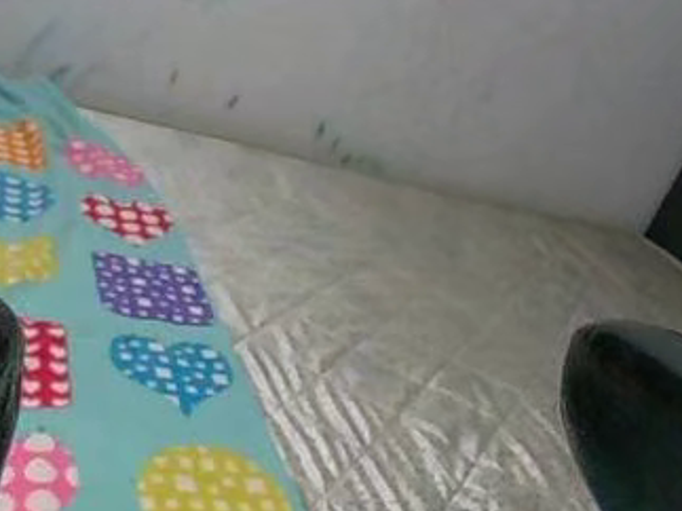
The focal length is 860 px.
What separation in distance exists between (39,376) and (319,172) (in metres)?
0.89

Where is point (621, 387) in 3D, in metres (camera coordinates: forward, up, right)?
(0.093, -0.014, 0.029)

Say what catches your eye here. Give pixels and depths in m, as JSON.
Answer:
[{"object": "blanket", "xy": [85, 338], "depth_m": 0.798}]

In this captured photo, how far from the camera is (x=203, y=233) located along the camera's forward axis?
112.5 centimetres

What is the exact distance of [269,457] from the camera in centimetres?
74.5

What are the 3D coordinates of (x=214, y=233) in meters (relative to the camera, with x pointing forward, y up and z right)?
(1.138, 0.030, -0.170)

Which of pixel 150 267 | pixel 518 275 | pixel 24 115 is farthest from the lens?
pixel 518 275

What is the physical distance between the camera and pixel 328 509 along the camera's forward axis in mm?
719

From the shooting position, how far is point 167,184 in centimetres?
121.8

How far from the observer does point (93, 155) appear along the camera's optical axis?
1190 mm

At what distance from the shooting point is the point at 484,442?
91.5cm

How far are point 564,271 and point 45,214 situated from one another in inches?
36.77

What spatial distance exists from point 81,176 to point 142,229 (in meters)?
0.13

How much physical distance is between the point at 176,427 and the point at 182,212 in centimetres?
47.7

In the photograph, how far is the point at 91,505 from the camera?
61.1 cm

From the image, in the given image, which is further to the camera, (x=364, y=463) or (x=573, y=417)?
(x=364, y=463)

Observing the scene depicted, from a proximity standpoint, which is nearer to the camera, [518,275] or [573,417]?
[573,417]

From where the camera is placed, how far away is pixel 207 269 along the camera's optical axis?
1033 mm
